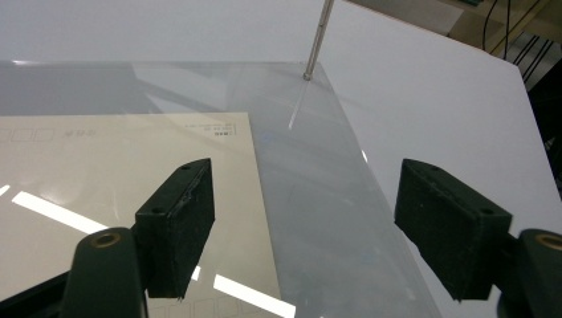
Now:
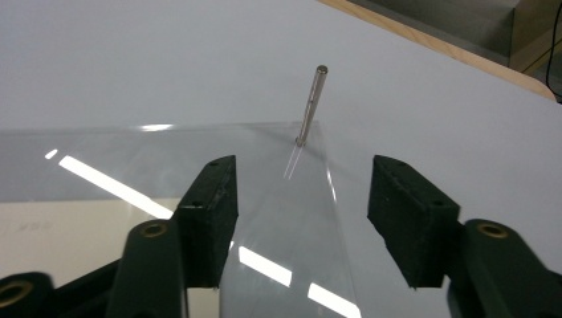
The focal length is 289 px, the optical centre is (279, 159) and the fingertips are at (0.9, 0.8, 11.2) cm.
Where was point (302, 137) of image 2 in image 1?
[309, 69]
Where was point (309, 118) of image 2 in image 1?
[317, 46]
